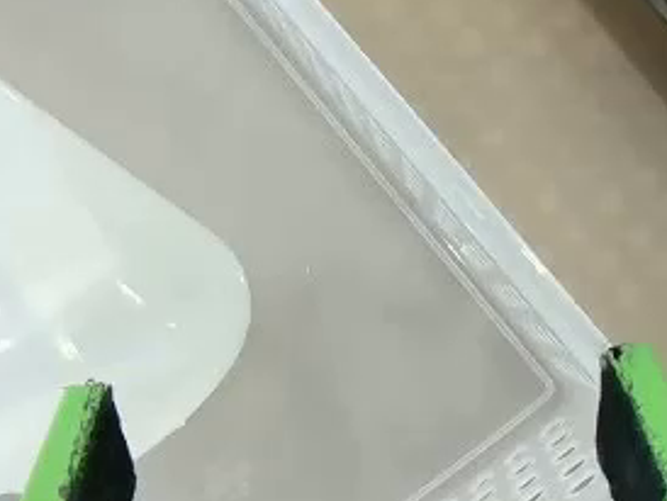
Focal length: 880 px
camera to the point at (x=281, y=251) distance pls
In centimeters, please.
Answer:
About 25.5 cm.
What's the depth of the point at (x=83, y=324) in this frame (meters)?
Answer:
Roughly 0.184 m.
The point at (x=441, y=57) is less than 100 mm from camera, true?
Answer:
No
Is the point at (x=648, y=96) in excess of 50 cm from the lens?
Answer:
No
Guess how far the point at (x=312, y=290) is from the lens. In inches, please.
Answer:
Maybe 10.0 in.
